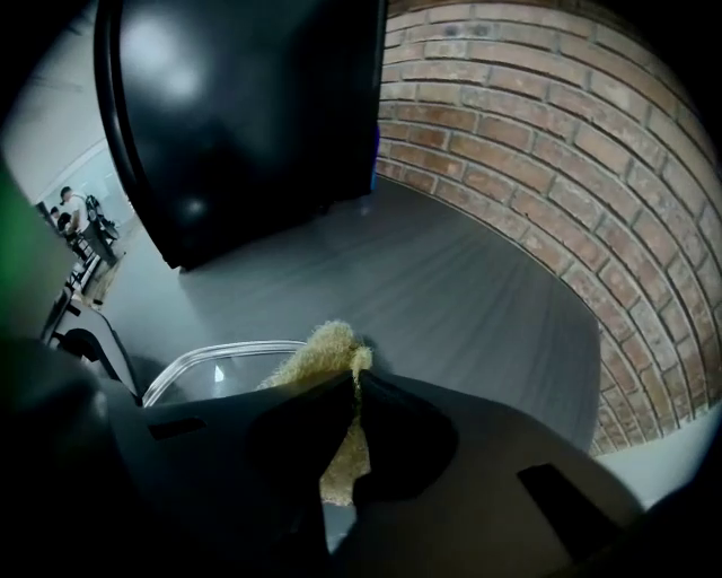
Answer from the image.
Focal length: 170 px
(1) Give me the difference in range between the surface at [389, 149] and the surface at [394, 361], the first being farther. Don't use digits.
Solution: Thirty-one centimetres
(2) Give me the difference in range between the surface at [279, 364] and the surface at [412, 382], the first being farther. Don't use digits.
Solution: Five centimetres
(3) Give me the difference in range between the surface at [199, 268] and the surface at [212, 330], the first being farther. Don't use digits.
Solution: Six centimetres
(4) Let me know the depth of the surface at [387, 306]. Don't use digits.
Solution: Eighteen centimetres
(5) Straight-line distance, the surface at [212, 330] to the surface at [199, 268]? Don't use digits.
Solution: Thirteen centimetres
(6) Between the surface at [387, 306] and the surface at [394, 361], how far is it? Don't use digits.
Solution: Six centimetres
